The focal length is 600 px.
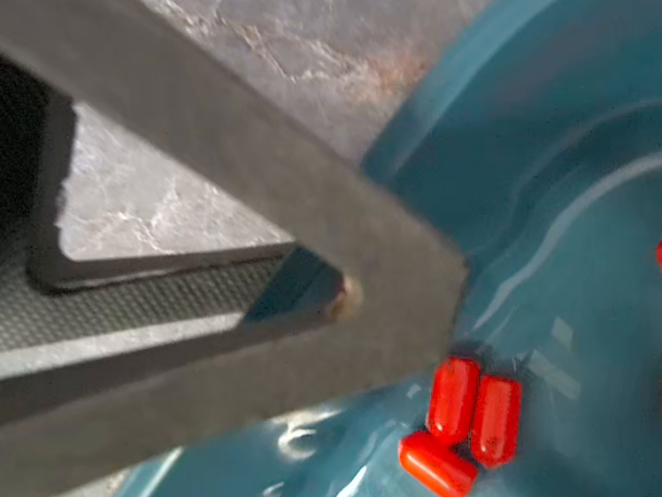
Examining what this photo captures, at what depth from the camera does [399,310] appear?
7.3 cm

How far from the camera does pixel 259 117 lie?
0.059m

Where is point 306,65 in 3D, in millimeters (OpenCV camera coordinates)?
(-6, -46, 165)

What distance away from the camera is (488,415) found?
12.5 centimetres

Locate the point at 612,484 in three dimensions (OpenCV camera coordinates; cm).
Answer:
(5.9, 4.6, 11.9)

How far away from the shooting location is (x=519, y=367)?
0.427 feet

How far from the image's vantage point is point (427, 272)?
73 mm

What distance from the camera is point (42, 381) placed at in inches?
2.39

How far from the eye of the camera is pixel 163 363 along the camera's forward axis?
0.064 metres

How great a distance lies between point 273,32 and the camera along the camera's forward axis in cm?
17.2

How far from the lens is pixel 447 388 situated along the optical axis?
130mm

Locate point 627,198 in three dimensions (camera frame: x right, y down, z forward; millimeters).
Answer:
(63, -10, 125)
